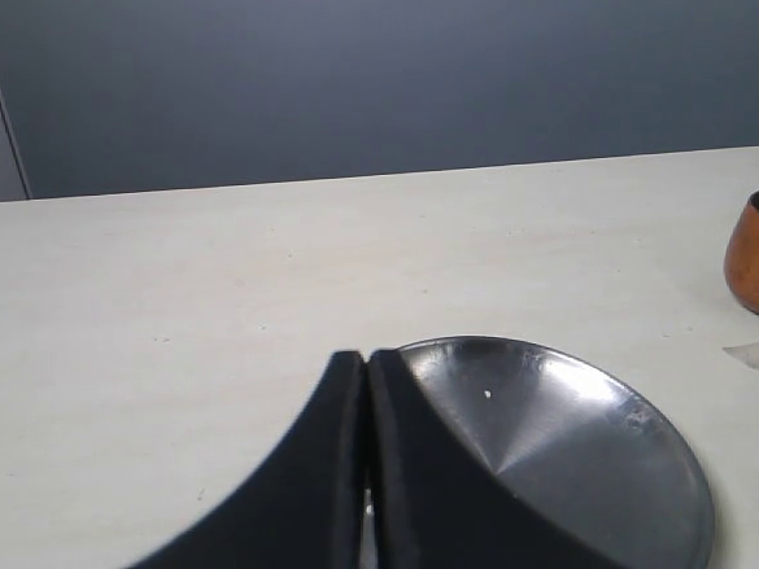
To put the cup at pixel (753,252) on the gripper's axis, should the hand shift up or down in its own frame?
Shift down.

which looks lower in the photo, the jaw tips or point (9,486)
In the photo, point (9,486) appears lower than the jaw tips.

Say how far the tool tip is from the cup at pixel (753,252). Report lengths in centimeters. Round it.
43 centimeters from the fingertips.

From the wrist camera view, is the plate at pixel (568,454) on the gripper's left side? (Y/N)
N

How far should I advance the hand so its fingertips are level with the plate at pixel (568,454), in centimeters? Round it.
Around 18 centimeters to go.

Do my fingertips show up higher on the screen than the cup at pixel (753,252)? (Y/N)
N.

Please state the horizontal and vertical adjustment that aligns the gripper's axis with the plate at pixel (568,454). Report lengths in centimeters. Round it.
Go 11 centimeters right and 16 centimeters down.

